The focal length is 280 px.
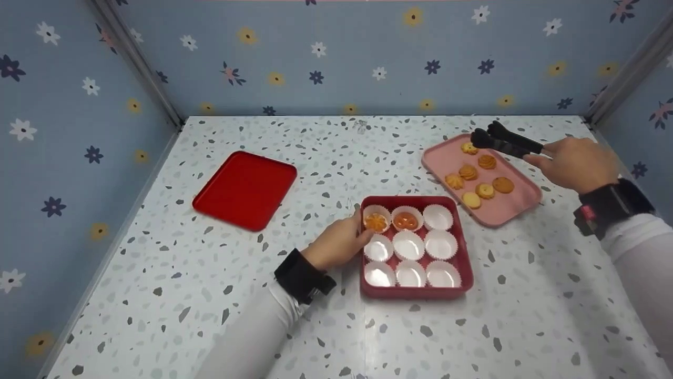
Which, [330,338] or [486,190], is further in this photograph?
[486,190]

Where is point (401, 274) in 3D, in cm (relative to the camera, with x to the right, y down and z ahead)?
(10.2, 14.5, 49.0)

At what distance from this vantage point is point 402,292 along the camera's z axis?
1.590 feet

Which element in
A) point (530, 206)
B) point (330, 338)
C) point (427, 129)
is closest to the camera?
point (330, 338)

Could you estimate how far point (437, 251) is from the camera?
0.515m

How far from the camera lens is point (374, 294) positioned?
49.1cm

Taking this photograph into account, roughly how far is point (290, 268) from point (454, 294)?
28.5cm

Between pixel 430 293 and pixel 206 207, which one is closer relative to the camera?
pixel 430 293

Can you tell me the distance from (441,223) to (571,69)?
1.744ft

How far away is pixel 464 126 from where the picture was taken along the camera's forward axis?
748 millimetres

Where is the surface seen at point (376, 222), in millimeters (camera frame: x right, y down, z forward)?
(67, 61, 568)

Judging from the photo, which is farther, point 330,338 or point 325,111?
point 325,111

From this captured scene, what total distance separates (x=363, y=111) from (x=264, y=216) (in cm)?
41.0

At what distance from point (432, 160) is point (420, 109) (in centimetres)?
19.3

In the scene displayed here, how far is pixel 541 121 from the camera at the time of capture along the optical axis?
0.754 meters

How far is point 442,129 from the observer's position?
2.438 ft

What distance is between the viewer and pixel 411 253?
0.514 m

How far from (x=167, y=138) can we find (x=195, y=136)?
0.405ft

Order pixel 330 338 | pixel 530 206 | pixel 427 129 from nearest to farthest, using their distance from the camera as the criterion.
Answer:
pixel 330 338
pixel 530 206
pixel 427 129

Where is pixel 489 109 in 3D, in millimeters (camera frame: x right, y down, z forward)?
(406, -233, 773)

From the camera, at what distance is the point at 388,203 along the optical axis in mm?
564

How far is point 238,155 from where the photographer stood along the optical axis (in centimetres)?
70.1

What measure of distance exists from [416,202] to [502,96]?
1.440ft
